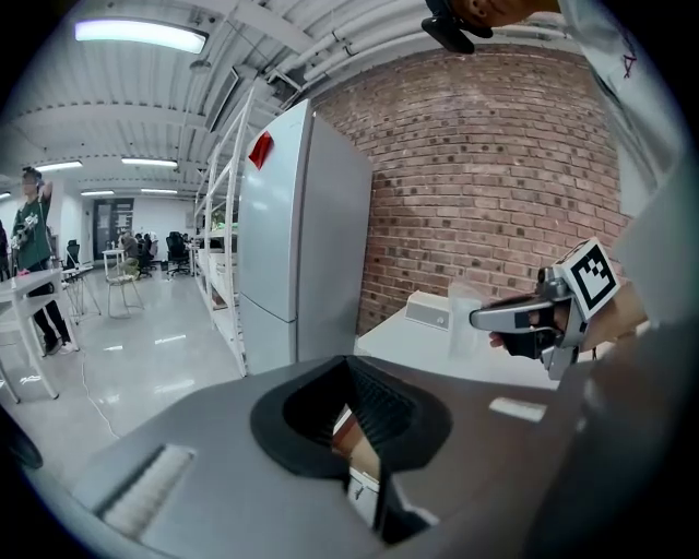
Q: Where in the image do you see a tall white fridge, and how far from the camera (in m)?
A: (x=296, y=241), 0.543 m
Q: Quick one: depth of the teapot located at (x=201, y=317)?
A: not found
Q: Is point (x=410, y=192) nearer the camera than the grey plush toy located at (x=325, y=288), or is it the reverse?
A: no grey plush toy in this image
